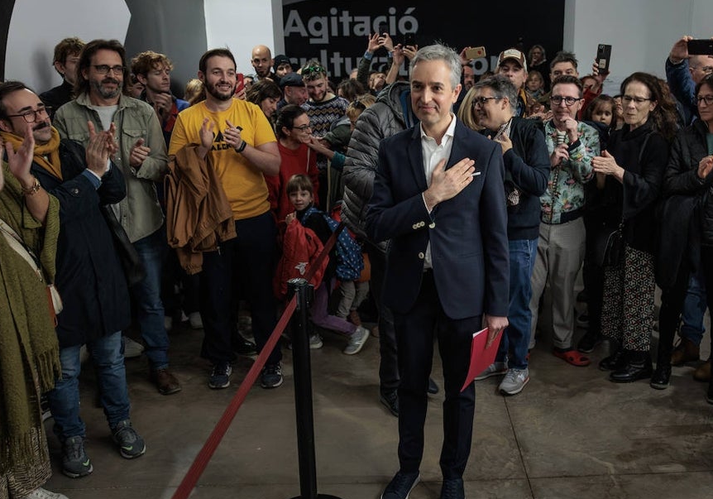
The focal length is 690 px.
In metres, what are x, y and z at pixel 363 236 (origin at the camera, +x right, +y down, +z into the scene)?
(0.04, -0.07, 3.70)

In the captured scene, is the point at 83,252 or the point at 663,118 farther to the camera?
the point at 663,118

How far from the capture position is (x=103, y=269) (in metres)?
3.11

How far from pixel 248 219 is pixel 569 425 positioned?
79.4 inches

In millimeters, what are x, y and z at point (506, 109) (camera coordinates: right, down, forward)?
(727, -676, 3275)

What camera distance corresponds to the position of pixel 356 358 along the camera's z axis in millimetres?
4347

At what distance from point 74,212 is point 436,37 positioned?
9.06m

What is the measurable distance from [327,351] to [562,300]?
1528 mm

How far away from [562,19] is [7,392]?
33.4 ft

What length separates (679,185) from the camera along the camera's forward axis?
135 inches

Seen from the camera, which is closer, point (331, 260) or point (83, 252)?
point (83, 252)

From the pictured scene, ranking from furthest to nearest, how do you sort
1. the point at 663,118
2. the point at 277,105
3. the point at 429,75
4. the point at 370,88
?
the point at 370,88
the point at 277,105
the point at 663,118
the point at 429,75

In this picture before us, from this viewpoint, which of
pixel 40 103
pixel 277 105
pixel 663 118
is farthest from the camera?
pixel 277 105

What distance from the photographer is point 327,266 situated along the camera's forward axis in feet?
14.3

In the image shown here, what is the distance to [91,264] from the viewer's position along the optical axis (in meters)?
3.07

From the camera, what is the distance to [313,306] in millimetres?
4450

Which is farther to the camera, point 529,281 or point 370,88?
point 370,88

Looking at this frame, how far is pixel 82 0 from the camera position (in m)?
4.63

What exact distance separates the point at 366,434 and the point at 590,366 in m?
1.52

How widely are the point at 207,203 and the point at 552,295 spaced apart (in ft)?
6.88

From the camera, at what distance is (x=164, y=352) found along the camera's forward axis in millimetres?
4008

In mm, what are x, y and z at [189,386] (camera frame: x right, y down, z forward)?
(-954, 791, 4018)

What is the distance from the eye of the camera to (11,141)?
9.37 feet
